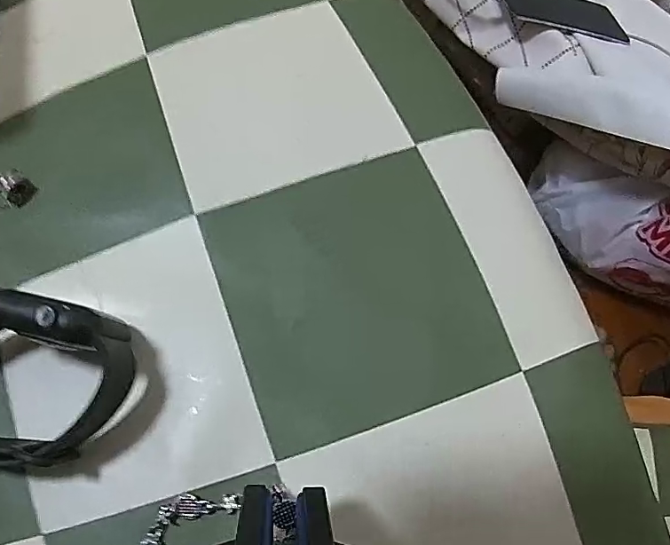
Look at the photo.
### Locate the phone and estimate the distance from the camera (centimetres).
column 563, row 9, 53 cm

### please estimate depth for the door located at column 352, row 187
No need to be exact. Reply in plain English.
I don't see a door.

